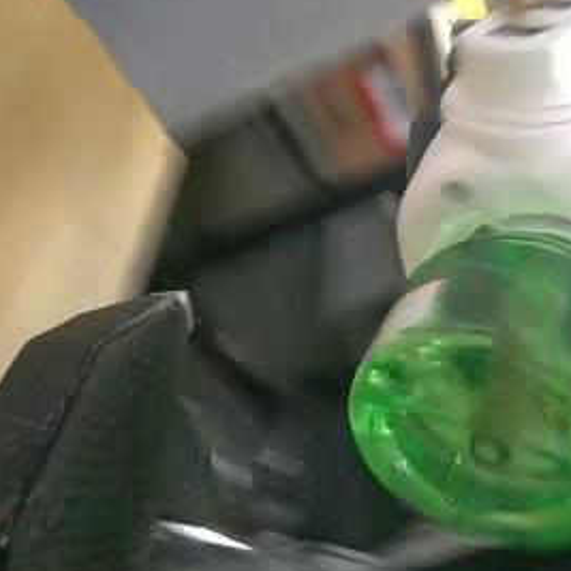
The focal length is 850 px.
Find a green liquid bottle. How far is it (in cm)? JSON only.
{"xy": [514, 353], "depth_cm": 10.1}
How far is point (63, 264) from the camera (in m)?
0.40
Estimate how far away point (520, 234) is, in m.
0.12
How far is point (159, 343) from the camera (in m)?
0.09
